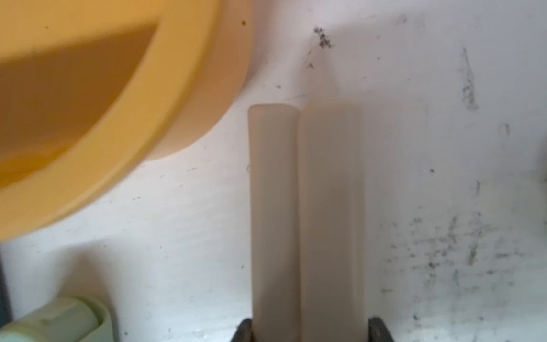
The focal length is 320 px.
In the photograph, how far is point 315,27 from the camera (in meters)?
0.115

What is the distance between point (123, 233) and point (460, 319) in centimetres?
13.0

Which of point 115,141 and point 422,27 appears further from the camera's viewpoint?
point 422,27

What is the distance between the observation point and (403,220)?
0.373 ft

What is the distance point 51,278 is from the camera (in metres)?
0.143

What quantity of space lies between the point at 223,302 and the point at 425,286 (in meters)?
0.076

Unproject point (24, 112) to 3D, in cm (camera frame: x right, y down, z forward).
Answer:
(-9.4, -2.2, 13.5)

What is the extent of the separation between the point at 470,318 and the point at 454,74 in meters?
0.082

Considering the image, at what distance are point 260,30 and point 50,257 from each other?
0.388 ft

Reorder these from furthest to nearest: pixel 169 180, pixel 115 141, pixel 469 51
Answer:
pixel 169 180 > pixel 469 51 > pixel 115 141

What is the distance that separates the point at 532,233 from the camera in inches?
4.13

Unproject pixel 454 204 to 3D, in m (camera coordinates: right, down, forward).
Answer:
(0.066, 0.011, 0.110)

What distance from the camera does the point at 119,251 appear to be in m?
0.136

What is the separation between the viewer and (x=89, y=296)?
0.457 feet

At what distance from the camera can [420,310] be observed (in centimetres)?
11.5

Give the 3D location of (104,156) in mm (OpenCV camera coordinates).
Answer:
(-25, -2, 53)

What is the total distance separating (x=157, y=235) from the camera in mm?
132

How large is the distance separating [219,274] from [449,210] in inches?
3.48

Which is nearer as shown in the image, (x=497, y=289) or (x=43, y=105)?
(x=497, y=289)

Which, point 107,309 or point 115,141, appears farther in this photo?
point 107,309

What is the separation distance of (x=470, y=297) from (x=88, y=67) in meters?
0.162

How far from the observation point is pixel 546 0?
0.099 m

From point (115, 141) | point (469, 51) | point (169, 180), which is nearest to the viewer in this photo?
point (115, 141)
